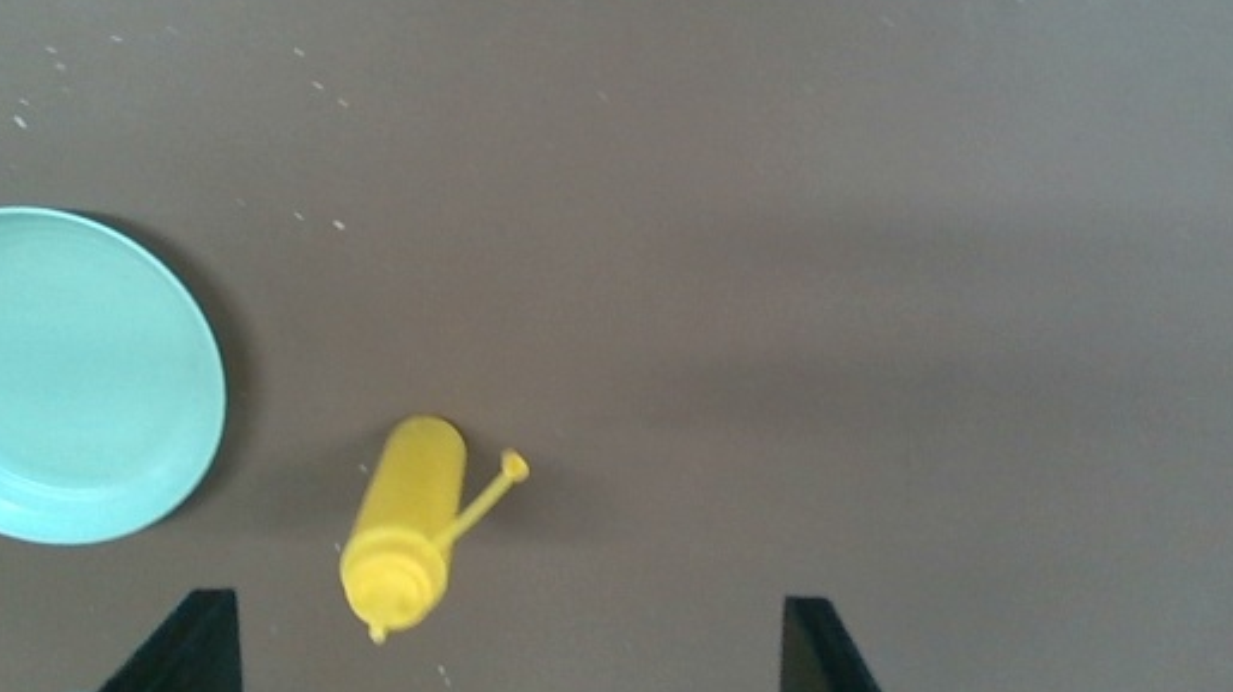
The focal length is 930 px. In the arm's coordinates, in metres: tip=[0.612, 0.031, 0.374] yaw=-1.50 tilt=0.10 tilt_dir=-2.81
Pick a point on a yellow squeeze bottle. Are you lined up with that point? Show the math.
Yellow squeeze bottle: pixel (396, 561)
Going straight down, the gripper lands at: (537, 246)
Gap right in the image ≈ -0.063 m
Gap up in the image ≈ -0.114 m
Image right, in the arm's axes = (cos(yaw), sin(yaw)) = (cos(-1.50), sin(-1.50)) = (0.071, -0.997)
Image up, in the arm's axes = (-sin(yaw), cos(yaw)) = (0.997, 0.071)
Move = gap right × image right + gap up × image up = -0.063 × (0.071, -0.997) + (-0.114) × (0.997, 0.071) = (-0.118, 0.055) m
Goal = tip + move = (0.612, 0.031) + (-0.118, 0.055) = (0.494, 0.086) m
Distance to move = √((-0.118)² + 0.055²) = 0.130 m
Lined up (within 0.02 m)? 0.130 ≥ 0.02, so no
